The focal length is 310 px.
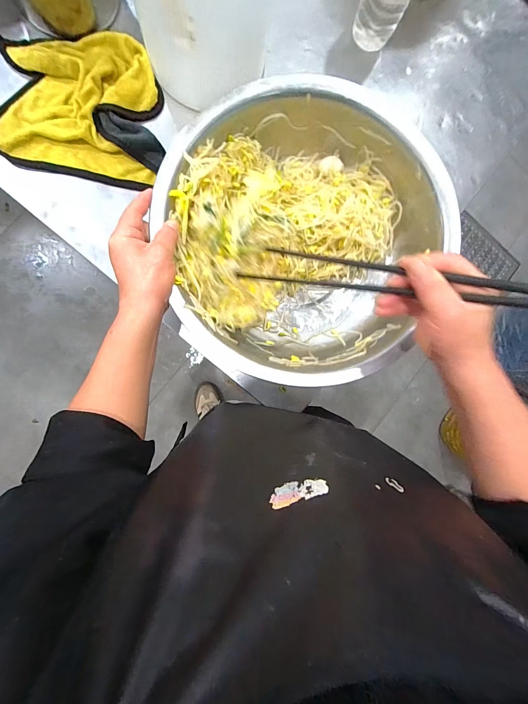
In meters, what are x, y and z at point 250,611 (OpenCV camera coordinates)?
(-0.006, 0.114, 0.134)

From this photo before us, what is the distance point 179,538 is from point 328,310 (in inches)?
13.78

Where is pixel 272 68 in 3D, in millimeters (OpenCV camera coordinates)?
(12, -416, 448)

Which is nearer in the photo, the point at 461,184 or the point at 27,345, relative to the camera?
the point at 461,184

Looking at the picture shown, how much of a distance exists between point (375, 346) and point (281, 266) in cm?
16.2

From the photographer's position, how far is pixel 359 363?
0.359 metres

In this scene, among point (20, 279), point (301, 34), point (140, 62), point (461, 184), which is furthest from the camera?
point (20, 279)

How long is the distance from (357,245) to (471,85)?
36.5 centimetres

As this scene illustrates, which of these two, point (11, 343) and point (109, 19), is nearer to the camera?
point (109, 19)

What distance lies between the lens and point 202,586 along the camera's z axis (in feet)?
0.497

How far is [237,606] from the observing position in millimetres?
138

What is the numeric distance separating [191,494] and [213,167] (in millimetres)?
339

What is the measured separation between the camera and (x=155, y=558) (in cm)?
17.0

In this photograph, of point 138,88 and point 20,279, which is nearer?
point 138,88

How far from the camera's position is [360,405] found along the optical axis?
1307mm

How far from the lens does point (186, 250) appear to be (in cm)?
36.4

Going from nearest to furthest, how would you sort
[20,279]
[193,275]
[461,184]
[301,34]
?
[193,275]
[301,34]
[461,184]
[20,279]

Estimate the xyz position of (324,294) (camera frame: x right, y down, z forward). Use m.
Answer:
(0.090, -0.085, 0.453)

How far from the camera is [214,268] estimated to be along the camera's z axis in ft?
1.205

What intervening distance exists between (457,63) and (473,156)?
0.488 feet

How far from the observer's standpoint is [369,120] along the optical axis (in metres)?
0.363

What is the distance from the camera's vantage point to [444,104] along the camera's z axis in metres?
0.489

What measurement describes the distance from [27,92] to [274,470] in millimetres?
555
